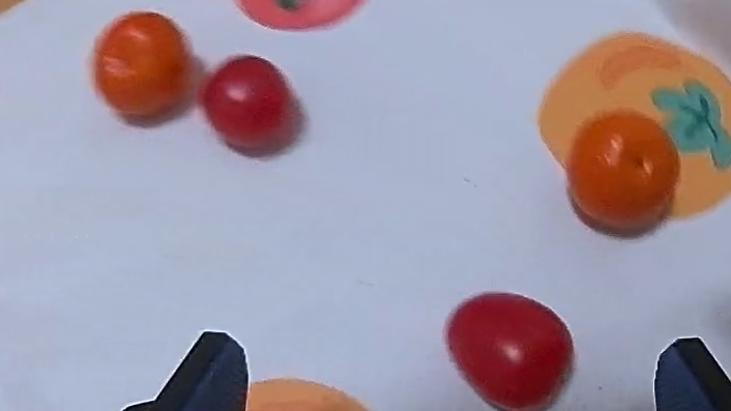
The small red fruit seen at (512,347) measures 36 mm across.
The depth at the small red fruit seen at (512,347) is 164 mm.
